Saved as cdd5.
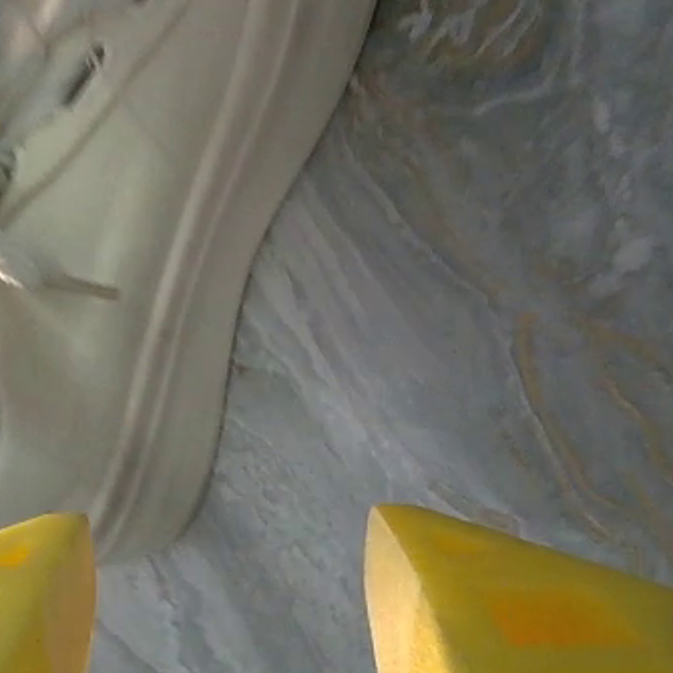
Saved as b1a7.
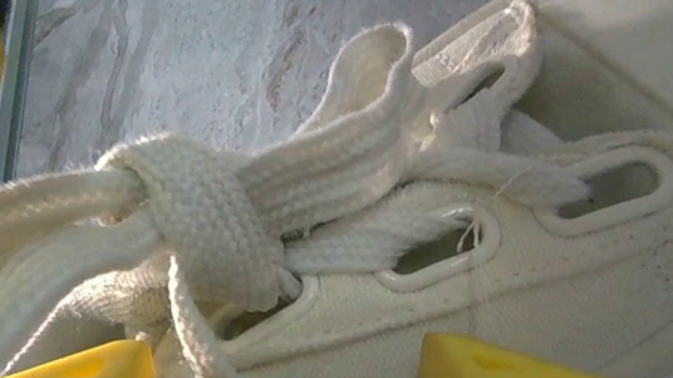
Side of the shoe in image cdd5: left.
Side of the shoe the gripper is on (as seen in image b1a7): left
